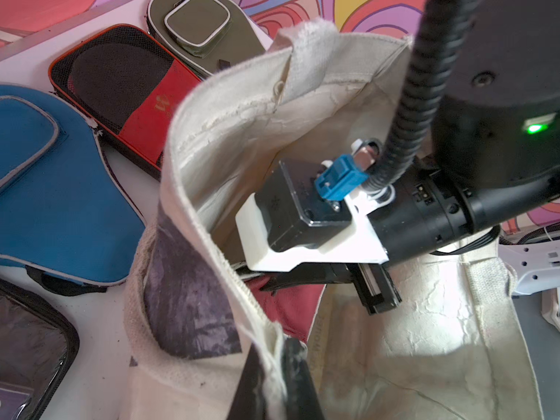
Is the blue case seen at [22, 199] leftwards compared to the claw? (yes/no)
Yes.
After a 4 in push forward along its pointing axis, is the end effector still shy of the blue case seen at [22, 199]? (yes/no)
Yes.
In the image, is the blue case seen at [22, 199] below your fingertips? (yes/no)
No.
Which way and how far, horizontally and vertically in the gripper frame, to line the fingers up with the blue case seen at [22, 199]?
Left: 11.0 in, down: 0.8 in.
